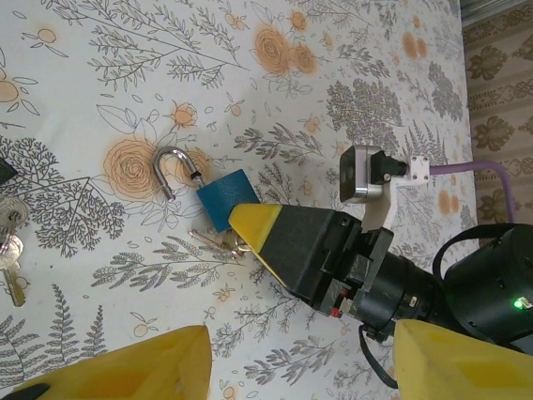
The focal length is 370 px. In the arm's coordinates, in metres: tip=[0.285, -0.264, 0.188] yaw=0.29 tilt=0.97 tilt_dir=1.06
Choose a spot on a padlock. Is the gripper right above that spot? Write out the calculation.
Padlock: at (222, 192)
Going straight down, the gripper lands at: (90, 300)
Offset right in the picture ~ 0.074 m
Offset up in the picture ~ 0.071 m
Picture right, in the arm's axes = (cos(yaw), sin(yaw)) = (cos(0.29), sin(0.29)) = (0.958, 0.286)
Picture up, in the arm's axes = (-sin(yaw), cos(yaw)) = (-0.286, 0.958)
Move = offset right * picture right + offset up * picture up = 0.074 * (0.958, 0.286) + 0.071 * (-0.286, 0.958) = (0.051, 0.089) m
Goal = tip + move = (0.285, -0.264) + (0.051, 0.089) = (0.336, -0.175) m
Length of the move = sqrt(0.051**2 + 0.089**2) = 0.103 m
Lined up (within 0.02 m)? 0.103 >= 0.02, so no
